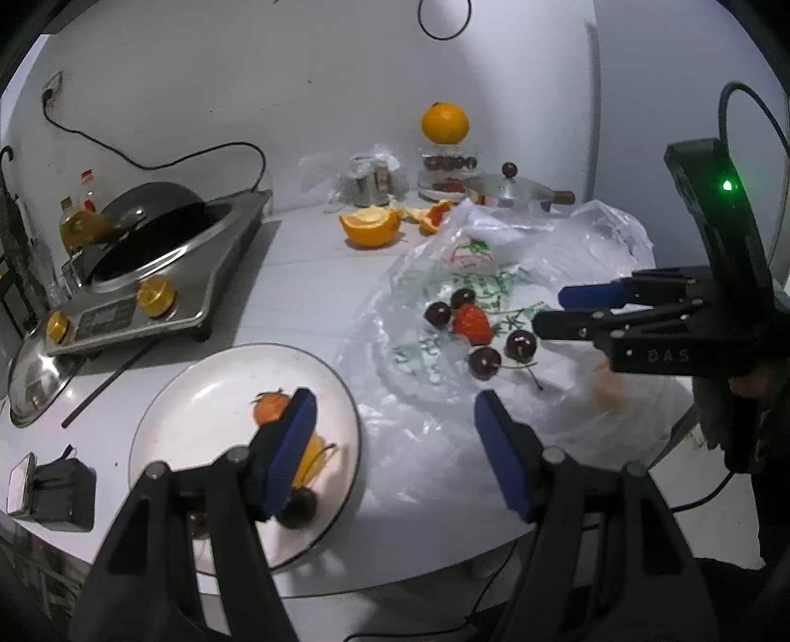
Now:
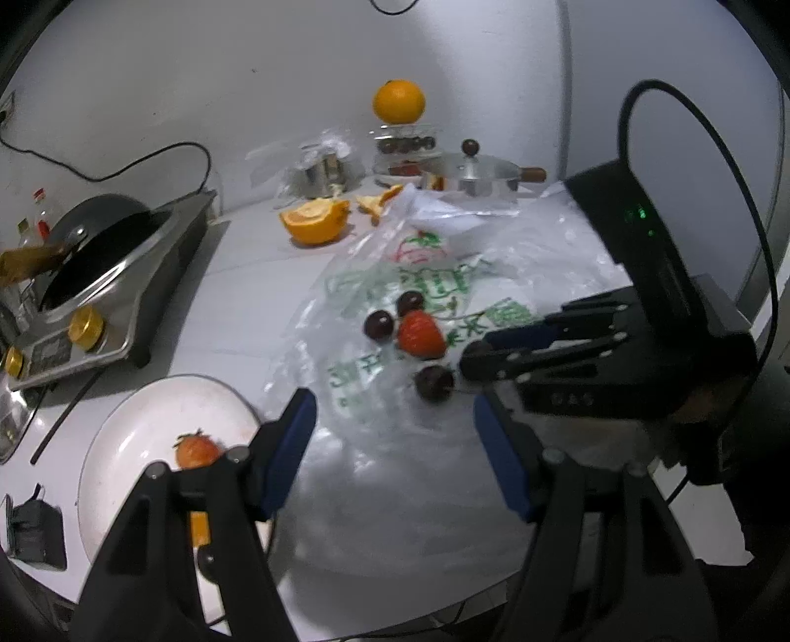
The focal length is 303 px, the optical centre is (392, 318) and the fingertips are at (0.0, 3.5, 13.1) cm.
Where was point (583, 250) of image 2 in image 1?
[606, 264]
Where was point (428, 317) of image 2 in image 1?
[479, 309]
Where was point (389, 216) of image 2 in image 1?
[449, 224]
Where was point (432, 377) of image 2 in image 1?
[485, 356]
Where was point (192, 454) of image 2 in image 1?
[275, 408]
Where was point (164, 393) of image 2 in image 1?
[234, 360]
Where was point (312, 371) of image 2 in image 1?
[386, 344]
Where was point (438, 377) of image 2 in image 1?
[490, 355]
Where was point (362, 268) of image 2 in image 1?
[422, 268]
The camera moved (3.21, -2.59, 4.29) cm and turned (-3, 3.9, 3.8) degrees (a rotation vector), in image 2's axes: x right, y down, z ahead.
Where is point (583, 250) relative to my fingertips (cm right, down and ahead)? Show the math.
Same point in image 1: (606, 264)
Lens distortion: too large to triangulate
Depth by eye ≈ 25.3 cm
Right of the camera ≈ 19.1 cm
Down from the camera ≈ -6.8 cm
From the fingertips = (right, down, depth) - fingertips = (19.1, -6.8, 25.3) - (0.0, 3.5, 13.1) = (19.1, -10.3, 12.2) cm
Between the fingers? no
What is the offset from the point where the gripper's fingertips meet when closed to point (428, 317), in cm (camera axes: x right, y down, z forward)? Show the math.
Same point in image 1: (479, 309)
Lens distortion: small
Without the rotation = (479, 309) rotated by (3, -3.9, -3.8) degrees = (456, 288)
Parallax in y = 288 - 317 = -29 px
Pixels from centre = 288 - 318 = -30 px
Depth = (focal length * move down - pixels from centre * move ahead) / parallax = (303 * (-2.59) - (-30) * 4.29) / (-29) = (-784.77 - (-128.7)) / (-29) = -656.07 / (-29) = 22.6 cm
Right of the camera = (x - centre x) * depth / focal length = (428 - 392) * 22.6 / 303 = 2.7 cm
Down from the camera = (y - centre y) * depth / focal length = (317 - 318) * 22.6 / 303 = -0.1 cm
From the fingertips = (right, down, depth) - fingertips = (2.7, -0.1, 22.6) - (0.0, 3.5, 13.1) = (2.7, -3.6, 9.5) cm
Between the fingers? no
